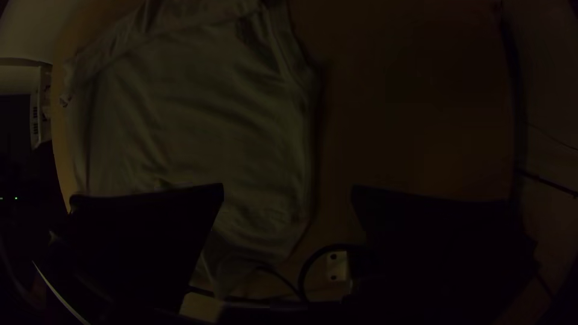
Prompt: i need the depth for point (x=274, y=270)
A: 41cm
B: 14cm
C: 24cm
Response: C: 24cm

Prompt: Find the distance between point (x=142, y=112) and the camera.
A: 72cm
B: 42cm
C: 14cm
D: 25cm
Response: D: 25cm

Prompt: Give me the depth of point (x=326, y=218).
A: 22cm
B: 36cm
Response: A: 22cm

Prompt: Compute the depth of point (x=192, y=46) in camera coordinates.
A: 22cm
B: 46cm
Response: A: 22cm

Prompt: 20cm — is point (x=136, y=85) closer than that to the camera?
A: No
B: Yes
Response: A: No

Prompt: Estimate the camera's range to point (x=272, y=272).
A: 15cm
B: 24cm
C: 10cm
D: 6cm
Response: B: 24cm

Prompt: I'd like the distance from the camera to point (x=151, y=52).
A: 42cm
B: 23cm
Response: B: 23cm

